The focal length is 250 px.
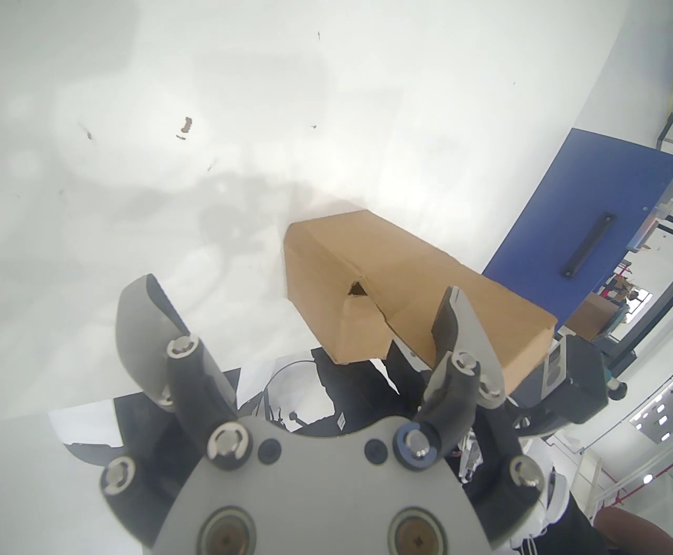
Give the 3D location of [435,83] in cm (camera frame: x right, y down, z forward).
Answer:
(8.8, -15.6, 19.4)

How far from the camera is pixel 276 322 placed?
251mm

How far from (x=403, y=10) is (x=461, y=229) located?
263 mm

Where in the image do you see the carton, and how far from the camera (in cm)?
(410,295), 14.6 cm

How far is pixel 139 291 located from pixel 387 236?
0.519ft

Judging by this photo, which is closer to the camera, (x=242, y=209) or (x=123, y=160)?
(x=123, y=160)

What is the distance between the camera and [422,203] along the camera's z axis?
269 mm

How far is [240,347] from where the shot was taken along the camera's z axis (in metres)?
0.243

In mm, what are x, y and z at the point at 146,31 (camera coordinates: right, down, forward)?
(-80, -109, 100)

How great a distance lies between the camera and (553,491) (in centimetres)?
24.0

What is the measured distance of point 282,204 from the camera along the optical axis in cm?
18.3

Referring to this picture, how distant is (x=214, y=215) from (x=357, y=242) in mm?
98

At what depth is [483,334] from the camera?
9.7 cm

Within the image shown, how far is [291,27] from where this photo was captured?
5.00 inches

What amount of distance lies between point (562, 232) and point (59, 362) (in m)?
0.738

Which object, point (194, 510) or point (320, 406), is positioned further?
point (320, 406)

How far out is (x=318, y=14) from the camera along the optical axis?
0.130 meters

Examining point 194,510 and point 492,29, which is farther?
point 492,29
